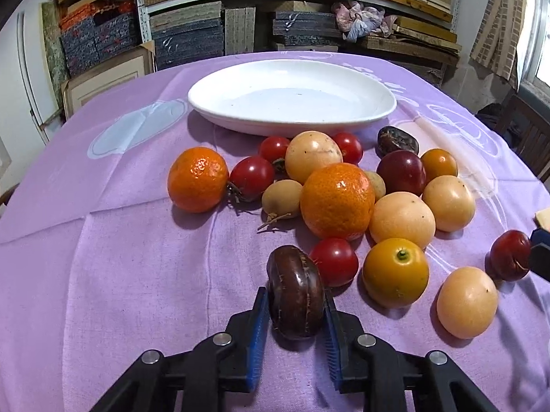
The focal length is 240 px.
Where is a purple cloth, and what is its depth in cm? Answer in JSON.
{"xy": [95, 273], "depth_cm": 13.0}
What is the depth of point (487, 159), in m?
0.250
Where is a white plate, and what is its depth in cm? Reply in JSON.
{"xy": [286, 97], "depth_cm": 28.2}
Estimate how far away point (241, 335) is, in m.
0.085
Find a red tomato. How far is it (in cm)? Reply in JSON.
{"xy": [333, 256], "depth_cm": 12.3}
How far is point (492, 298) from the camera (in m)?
0.100
